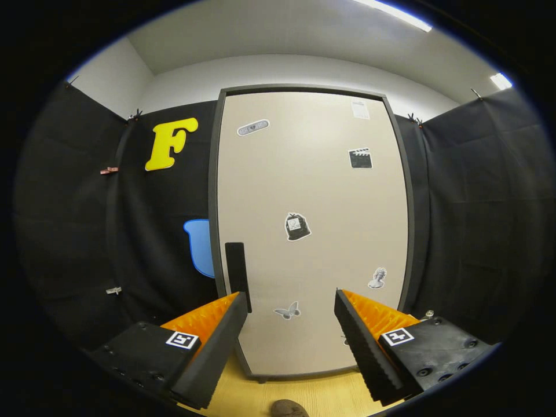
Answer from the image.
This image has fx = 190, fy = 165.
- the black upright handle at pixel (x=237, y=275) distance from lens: 30.9 centimetres.
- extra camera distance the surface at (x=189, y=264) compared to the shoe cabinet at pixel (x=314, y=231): 42.3 centimetres.
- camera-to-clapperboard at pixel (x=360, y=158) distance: 32.4 centimetres.
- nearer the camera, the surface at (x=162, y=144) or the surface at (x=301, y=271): The surface at (x=301, y=271).
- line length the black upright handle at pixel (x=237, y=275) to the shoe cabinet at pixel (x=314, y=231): 16.0 centimetres.
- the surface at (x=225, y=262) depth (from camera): 31.3 centimetres.
